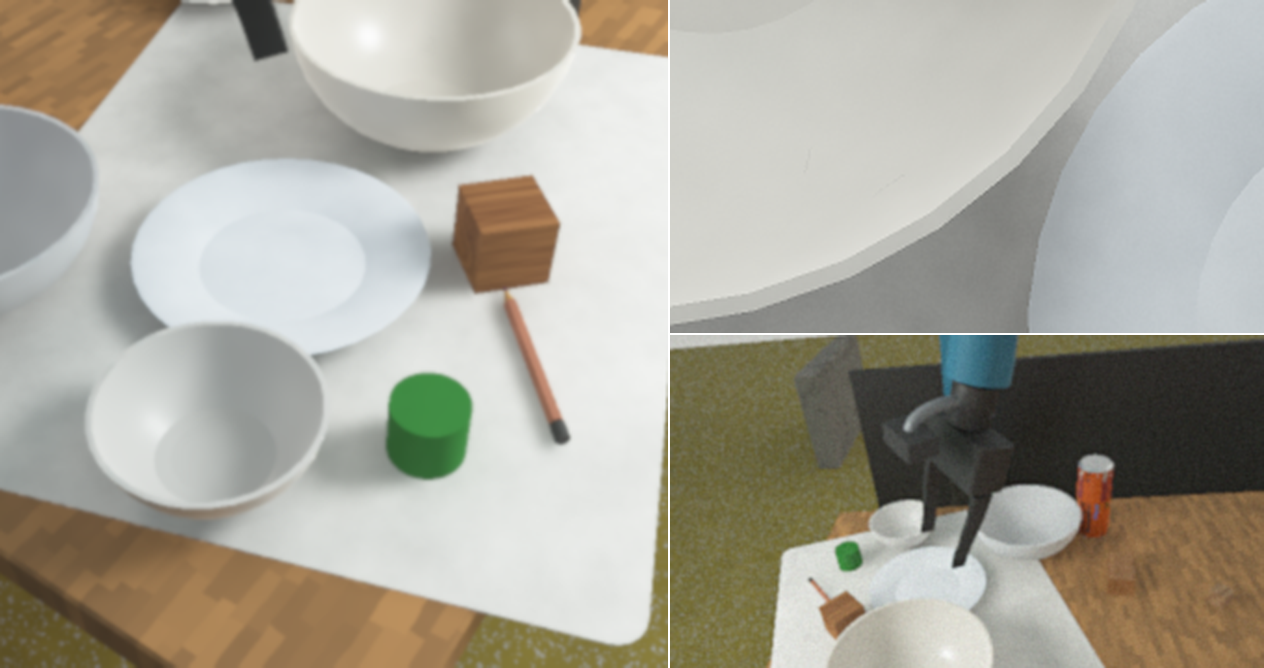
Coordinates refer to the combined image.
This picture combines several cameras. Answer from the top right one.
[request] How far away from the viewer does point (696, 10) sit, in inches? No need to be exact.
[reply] 11 inches
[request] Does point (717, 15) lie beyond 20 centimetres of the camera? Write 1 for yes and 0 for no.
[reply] 1
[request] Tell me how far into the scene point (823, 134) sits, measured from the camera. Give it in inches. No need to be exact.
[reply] 11 inches
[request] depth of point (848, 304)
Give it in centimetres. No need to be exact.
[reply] 29 centimetres
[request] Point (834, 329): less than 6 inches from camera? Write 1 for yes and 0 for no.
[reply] 0
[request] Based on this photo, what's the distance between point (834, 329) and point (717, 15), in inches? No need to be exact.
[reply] 3 inches
